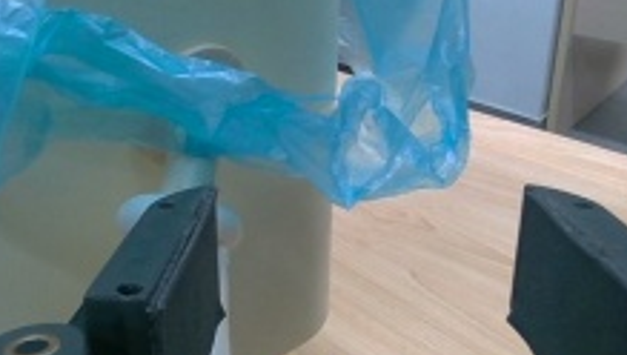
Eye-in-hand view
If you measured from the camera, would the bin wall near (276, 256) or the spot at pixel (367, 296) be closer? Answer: the bin wall near (276, 256)
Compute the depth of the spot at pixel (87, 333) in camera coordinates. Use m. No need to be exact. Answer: approx. 0.07 m
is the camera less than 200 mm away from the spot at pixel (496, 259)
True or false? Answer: false
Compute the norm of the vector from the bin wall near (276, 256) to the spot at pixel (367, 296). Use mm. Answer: approx. 178 mm
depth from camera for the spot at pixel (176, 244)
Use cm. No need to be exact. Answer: approx. 8 cm
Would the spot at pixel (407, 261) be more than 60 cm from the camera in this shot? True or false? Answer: false
